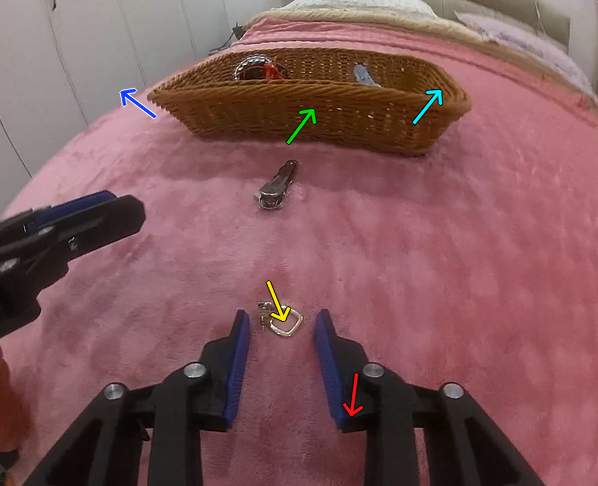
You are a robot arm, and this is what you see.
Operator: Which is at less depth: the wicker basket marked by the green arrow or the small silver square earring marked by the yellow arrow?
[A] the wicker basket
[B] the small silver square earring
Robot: B
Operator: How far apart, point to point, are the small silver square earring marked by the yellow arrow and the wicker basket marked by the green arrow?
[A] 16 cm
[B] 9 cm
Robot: A
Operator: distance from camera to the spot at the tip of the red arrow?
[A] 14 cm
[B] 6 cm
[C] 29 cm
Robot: B
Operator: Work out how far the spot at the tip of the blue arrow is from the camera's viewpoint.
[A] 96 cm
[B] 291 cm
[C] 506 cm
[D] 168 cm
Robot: A
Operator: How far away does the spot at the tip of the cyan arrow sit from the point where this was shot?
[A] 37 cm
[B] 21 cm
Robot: B
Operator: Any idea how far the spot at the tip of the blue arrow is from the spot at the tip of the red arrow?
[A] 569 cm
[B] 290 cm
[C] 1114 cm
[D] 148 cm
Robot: D
